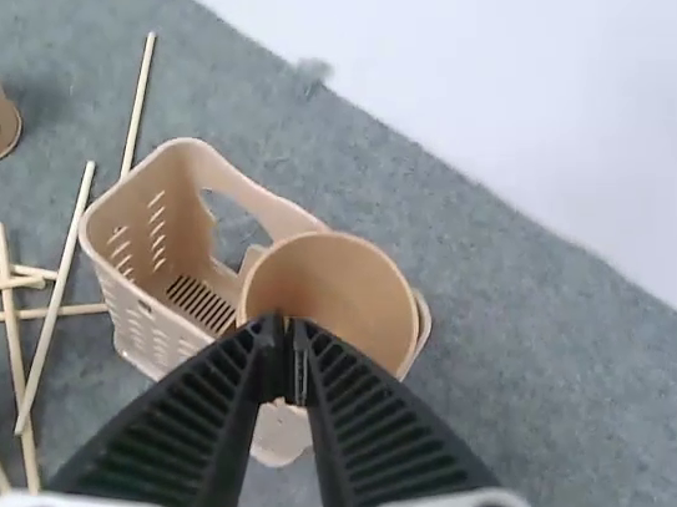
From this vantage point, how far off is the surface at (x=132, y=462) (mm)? The surface at (x=132, y=462) has a depth from the camera of 85 mm.
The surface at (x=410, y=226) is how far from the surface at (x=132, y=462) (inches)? The surface at (x=132, y=462) and the surface at (x=410, y=226) are 15.5 in apart.
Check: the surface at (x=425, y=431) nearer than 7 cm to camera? no
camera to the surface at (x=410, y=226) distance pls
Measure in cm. From the viewpoint of this photo, the surface at (x=410, y=226) is 46.5 cm away.
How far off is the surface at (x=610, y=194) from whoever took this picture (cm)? Along the camera's viewing axis, the surface at (x=610, y=194) is 45.1 cm out.
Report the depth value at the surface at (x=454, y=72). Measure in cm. The distance from the camera to the surface at (x=454, y=72) is 44.0 cm.
